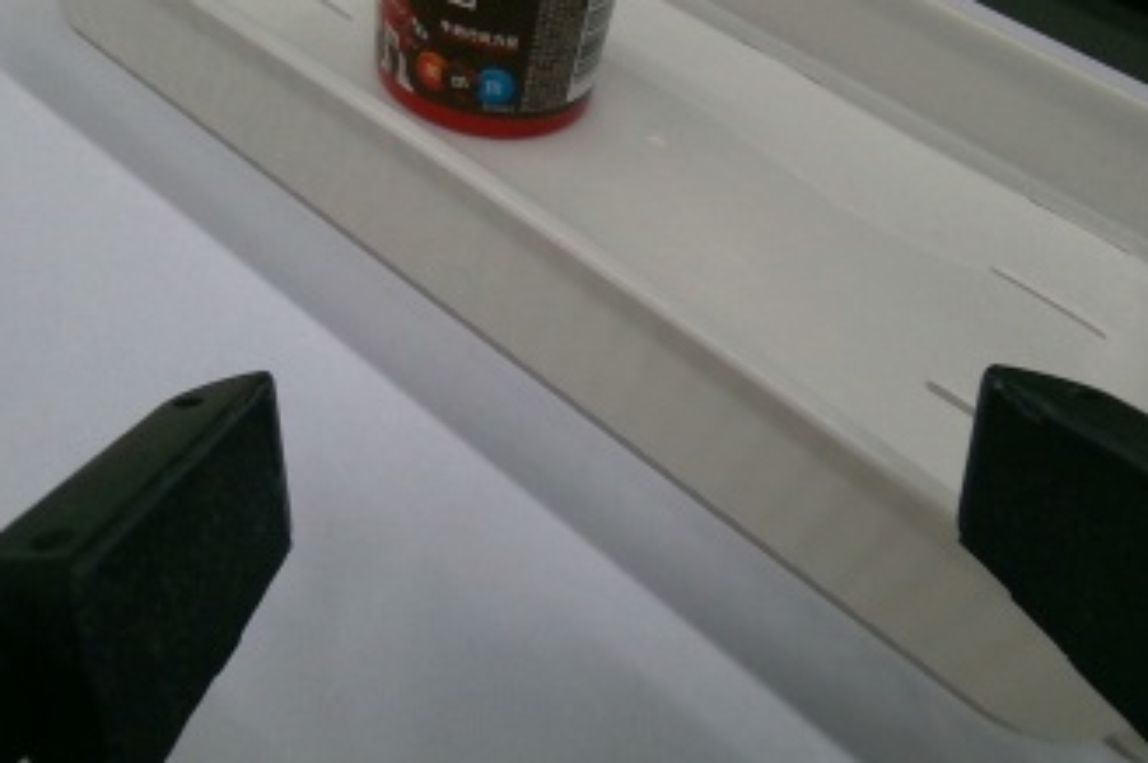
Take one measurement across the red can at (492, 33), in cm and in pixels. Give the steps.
Actual span ≈ 6.0 cm
Endpoints: (379, 33), (607, 33)
Span in pixels = 607 - 379 = 228 px
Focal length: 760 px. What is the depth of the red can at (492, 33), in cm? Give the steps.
Depth = focal length · actual span / span in pixels = 760 · 6.0 / 228 = 20.0 cm
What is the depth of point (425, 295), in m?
0.173
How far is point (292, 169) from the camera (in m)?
0.176
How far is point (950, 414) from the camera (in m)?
0.181
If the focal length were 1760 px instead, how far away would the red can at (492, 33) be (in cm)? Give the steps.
Depth = focal length · actual span / span in pixels = 1760 · 6.0 / 228 = 46.3 cm
